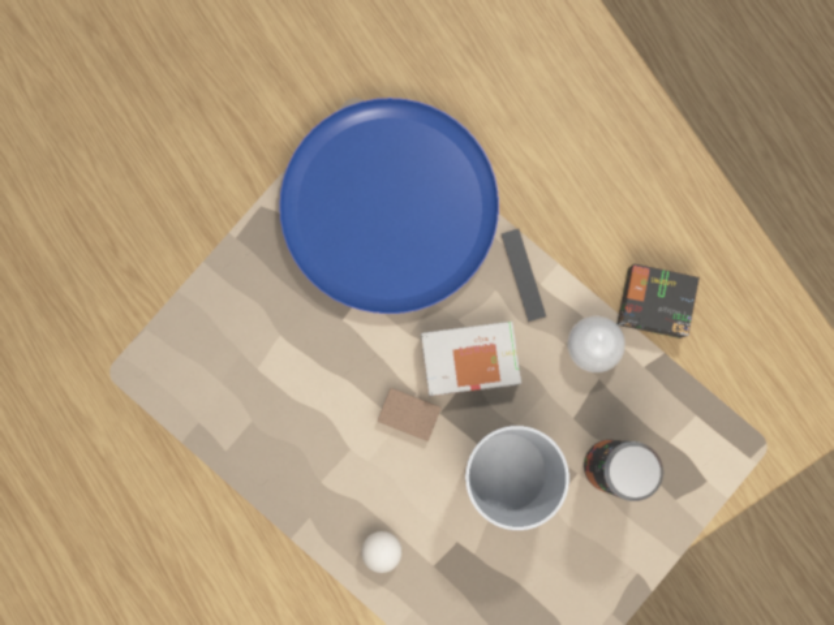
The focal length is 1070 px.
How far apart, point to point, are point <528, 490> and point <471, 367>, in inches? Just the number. 5.5
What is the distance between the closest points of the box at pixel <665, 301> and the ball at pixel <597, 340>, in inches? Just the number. 0.2
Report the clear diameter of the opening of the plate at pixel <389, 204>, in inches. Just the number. 8.7
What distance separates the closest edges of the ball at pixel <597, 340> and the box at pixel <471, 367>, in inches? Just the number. 2.0
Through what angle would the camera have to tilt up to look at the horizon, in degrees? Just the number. 84
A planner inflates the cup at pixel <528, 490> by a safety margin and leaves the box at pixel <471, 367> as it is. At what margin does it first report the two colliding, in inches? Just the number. 1.7
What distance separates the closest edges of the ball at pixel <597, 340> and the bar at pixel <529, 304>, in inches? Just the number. 1.3
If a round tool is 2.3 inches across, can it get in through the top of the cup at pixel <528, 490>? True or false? true
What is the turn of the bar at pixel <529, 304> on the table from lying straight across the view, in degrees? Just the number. 73
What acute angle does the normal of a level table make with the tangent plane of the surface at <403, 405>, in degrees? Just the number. 90
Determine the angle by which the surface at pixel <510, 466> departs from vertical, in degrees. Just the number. 90
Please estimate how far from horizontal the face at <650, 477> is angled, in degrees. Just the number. 1
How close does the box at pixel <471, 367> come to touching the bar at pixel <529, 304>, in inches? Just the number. 0.7
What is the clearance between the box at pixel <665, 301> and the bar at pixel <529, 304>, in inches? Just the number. 2.8
